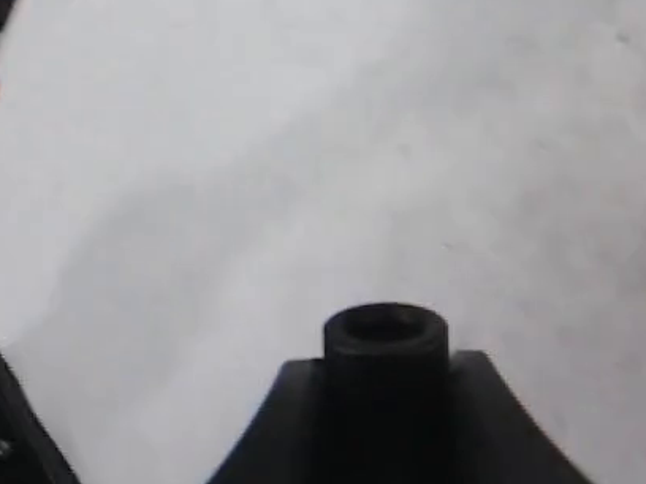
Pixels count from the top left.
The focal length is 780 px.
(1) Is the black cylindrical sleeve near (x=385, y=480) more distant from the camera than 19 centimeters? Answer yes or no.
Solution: No.
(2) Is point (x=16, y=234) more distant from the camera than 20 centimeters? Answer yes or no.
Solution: Yes.
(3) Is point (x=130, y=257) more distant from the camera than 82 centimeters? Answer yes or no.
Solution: No.
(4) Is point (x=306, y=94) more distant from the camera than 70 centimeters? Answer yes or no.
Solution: No.
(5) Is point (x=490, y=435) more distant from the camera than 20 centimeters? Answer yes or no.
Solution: No.
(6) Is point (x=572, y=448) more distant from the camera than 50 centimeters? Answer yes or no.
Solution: No.
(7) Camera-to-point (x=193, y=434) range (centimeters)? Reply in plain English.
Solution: Roughly 34.1 centimeters from the viewpoint.
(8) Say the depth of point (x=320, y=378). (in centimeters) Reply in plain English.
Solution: That's 11.0 centimeters.
